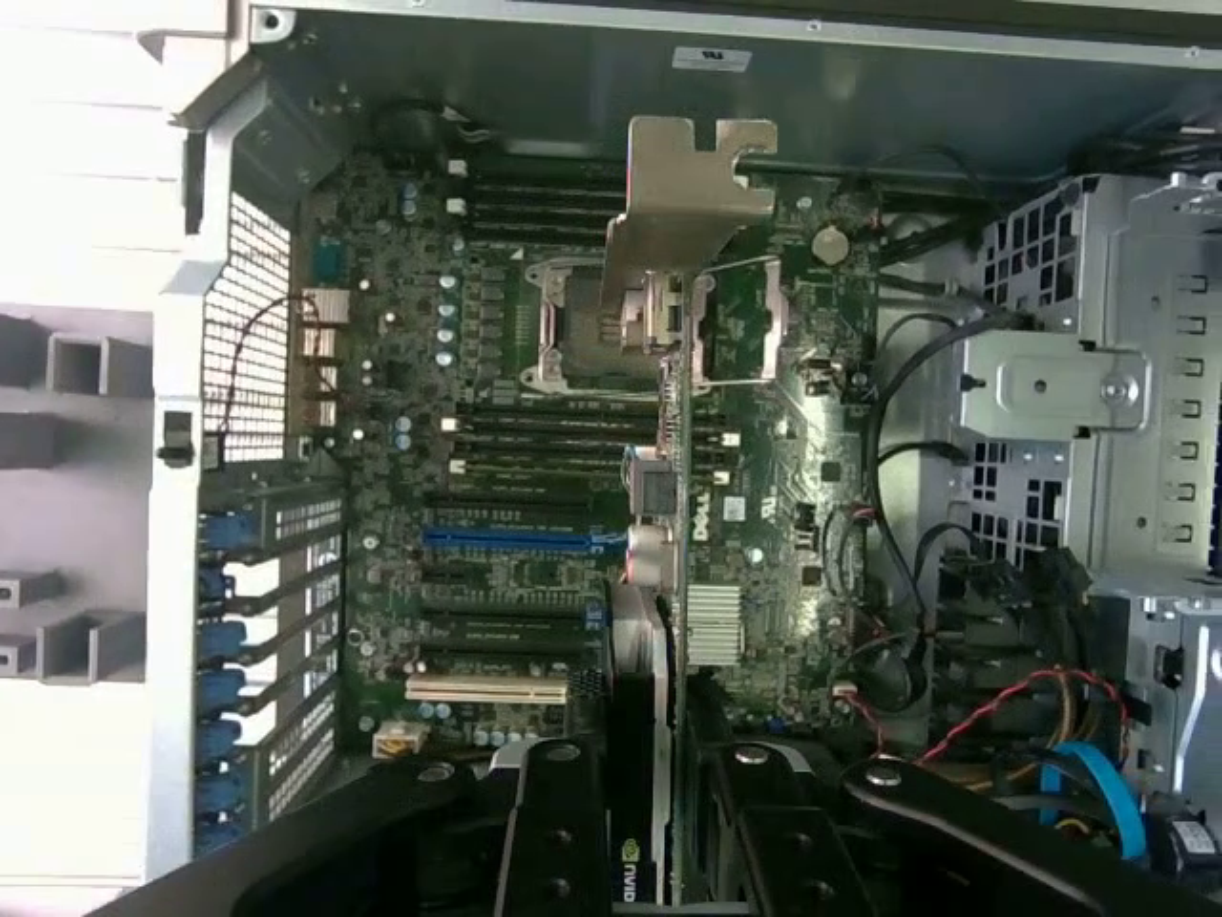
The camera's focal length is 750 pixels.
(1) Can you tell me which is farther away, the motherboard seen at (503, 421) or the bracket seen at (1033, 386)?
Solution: The motherboard is further away.
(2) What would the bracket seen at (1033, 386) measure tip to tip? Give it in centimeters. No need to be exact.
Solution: Roughly 8 cm at its longest.
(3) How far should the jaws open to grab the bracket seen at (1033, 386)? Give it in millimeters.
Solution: Probably around 47 mm.
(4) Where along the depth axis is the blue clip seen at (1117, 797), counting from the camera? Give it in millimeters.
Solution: Roughly 283 mm.
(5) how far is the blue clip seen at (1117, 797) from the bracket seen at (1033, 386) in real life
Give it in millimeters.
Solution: 170 mm or so.
